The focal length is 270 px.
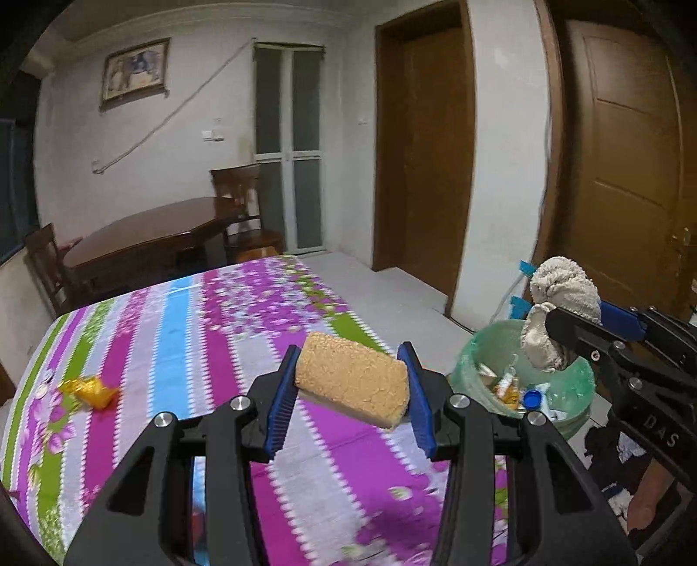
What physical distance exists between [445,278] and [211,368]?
72.74 inches

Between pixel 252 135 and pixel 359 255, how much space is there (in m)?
1.46

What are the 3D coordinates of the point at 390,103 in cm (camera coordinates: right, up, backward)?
(30.1, 142.4, -168.8)

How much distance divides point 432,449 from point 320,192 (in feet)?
8.50

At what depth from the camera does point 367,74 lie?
1.65 m

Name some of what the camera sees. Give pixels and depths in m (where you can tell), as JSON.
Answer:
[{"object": "dark wooden table", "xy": [143, 235], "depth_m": 0.917}, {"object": "tan sponge block", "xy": [353, 384], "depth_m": 0.100}, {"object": "green trash bin", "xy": [575, 383]}, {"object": "cloth", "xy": [565, 284], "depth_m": 0.114}, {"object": "striped tablecloth", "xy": [182, 331], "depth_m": 0.387}, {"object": "yellow wrapper", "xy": [89, 389]}]

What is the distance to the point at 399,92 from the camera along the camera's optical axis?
1.67 m

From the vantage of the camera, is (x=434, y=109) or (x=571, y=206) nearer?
(x=571, y=206)

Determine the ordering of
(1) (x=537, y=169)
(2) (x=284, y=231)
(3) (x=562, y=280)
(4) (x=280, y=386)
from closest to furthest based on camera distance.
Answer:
(4) (x=280, y=386) < (3) (x=562, y=280) < (1) (x=537, y=169) < (2) (x=284, y=231)

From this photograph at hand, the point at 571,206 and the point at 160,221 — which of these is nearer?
the point at 571,206

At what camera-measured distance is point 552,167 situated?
843 mm

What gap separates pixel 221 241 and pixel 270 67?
5.287ft

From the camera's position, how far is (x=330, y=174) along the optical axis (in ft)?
7.75

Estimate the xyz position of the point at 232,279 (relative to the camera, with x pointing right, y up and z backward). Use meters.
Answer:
(-0.268, 0.021, -0.563)

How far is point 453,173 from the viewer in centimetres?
157.8

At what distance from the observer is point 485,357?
439 mm

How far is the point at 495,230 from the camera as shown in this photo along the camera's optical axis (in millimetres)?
1232

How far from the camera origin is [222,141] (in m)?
1.73
